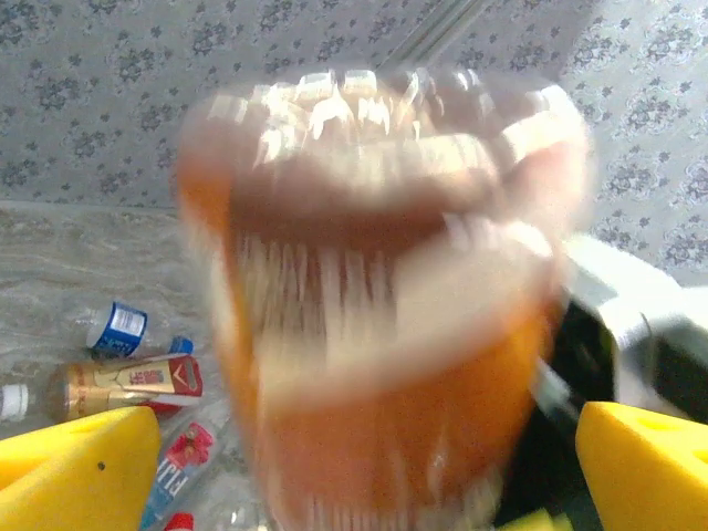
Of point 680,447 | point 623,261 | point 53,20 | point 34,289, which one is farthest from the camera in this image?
point 34,289

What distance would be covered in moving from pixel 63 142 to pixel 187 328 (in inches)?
11.03

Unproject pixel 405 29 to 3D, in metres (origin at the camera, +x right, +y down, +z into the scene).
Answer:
(0.072, -0.369, 0.672)

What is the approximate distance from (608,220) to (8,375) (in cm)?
73.8

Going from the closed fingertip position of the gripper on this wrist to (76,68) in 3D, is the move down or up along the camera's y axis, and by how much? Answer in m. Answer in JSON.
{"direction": "up", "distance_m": 0.244}

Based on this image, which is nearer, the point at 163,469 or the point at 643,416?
the point at 643,416

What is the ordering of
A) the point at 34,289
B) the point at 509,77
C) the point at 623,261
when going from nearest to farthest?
the point at 623,261 → the point at 34,289 → the point at 509,77

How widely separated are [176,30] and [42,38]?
12.7 centimetres

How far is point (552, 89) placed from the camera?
2.041 feet

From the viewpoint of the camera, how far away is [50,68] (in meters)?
0.44

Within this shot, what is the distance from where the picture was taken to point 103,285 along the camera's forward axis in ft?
1.83

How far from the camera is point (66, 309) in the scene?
50.6 cm

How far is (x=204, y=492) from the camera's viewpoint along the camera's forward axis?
0.50m

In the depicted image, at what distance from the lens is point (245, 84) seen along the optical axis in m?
0.60

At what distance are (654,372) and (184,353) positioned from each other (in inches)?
19.97

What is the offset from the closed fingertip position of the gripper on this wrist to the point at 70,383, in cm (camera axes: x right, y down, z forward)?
(-27.4, 7.5, 31.1)

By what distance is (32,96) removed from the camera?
452 millimetres

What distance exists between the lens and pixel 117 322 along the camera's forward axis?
0.48 meters

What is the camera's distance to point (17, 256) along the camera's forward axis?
0.50m

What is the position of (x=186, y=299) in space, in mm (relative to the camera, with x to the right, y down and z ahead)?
(-256, 49, 641)

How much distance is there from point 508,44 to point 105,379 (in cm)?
68.9

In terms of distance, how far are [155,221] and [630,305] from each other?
703mm

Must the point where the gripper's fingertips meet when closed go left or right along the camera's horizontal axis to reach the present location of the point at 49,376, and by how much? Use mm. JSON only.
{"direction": "left", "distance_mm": 328}

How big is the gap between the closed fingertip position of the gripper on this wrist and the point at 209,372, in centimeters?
55.7

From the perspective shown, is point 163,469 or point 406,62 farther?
point 406,62

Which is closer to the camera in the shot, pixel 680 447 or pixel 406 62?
pixel 680 447

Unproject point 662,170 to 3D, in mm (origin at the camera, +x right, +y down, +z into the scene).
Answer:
(397, -125, 564)
